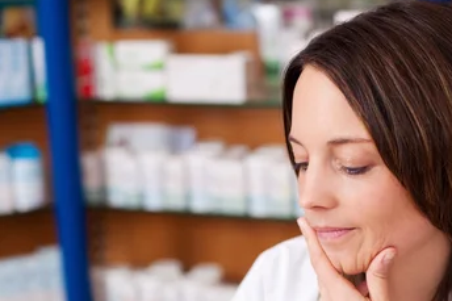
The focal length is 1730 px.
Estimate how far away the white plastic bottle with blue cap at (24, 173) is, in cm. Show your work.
Opposite edges: (22, 142), (33, 210)
Real size ≈ 10.5 cm
Apparent size = sqrt((33 - 22)^2 + (210 - 142)^2) = 69 px
Depth = focal length * real size / apparent size = 1730 * 10.5 / 69 = 263.3 cm
